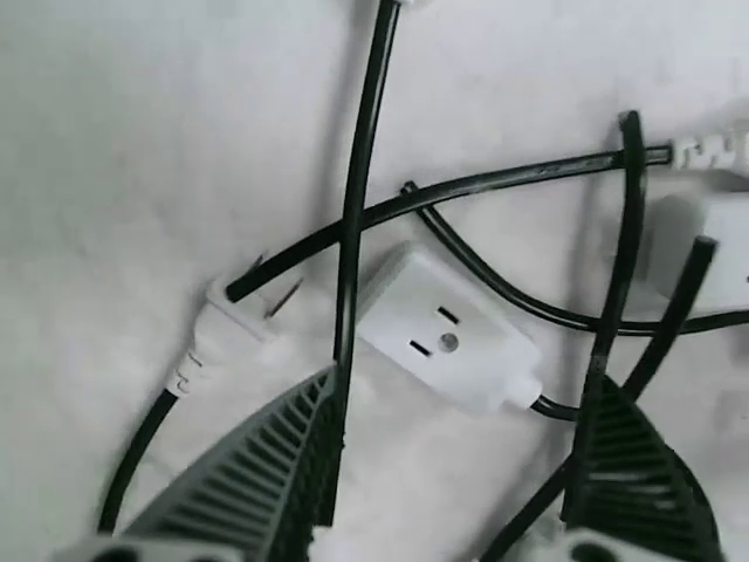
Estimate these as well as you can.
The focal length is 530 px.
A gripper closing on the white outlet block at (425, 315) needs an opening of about 30 millimeters.
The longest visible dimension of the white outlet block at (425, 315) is 60 millimeters.
